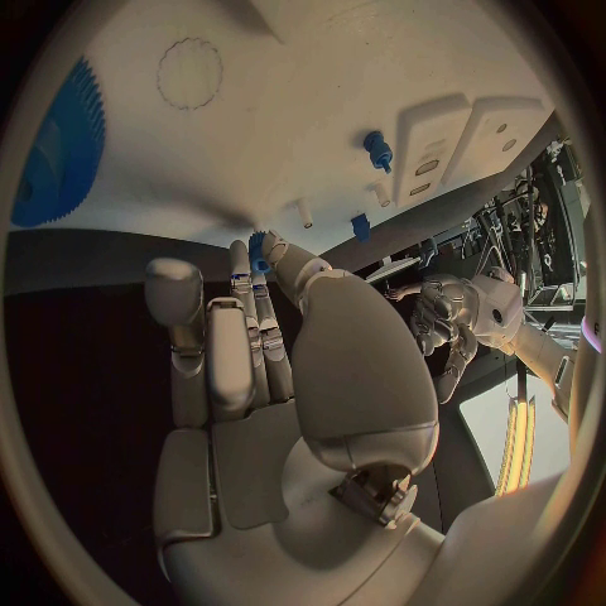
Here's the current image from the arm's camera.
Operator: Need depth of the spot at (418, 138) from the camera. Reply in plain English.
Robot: From where the picture was taken, the spot at (418, 138) is about 2.8 inches away.
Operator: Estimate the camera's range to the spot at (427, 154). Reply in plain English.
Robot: The spot at (427, 154) lies at roughly 3.4 inches from the camera.
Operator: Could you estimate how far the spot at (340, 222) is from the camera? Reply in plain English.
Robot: The distance from the camera to the spot at (340, 222) is 7.3 inches.
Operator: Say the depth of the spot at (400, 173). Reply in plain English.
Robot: The depth of the spot at (400, 173) is 4.3 inches.
